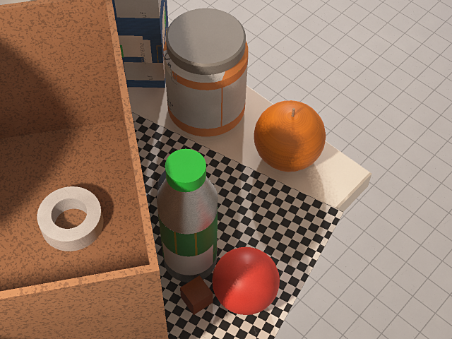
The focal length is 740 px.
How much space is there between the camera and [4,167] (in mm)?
711

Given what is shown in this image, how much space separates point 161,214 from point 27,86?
201 millimetres

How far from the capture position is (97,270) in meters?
0.652

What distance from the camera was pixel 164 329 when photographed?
552 millimetres

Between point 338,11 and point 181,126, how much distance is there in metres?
1.471

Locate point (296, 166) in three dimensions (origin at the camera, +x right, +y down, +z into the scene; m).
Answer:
(0.065, -0.003, 0.687)

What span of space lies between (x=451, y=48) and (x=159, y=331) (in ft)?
5.518

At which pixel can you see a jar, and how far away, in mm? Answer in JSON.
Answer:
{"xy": [205, 71], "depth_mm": 658}

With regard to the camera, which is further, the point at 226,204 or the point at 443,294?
the point at 443,294

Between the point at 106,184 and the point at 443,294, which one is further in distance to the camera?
the point at 443,294

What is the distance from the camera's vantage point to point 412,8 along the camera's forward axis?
2.112 meters

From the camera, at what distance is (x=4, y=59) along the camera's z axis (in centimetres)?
64.3

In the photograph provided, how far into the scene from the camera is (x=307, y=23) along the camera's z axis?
207.1cm

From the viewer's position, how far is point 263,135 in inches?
26.90

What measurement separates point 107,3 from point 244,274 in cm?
24.6

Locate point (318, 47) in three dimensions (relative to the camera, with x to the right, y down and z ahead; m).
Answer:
(0.253, -0.334, 2.021)

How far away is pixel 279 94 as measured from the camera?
75.82 inches

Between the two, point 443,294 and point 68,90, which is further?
point 443,294
